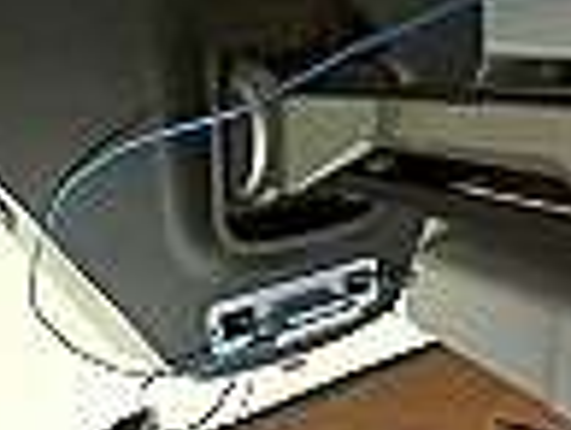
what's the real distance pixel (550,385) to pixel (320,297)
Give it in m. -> Close to 0.656 m.
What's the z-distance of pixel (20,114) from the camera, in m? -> It's 0.398 m away.
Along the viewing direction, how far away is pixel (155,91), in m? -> It's about 0.451 m away.
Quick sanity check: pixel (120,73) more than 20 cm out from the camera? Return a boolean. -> true
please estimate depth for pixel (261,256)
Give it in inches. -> 21.1 in from the camera.
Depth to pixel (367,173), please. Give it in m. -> 0.390 m from the camera.
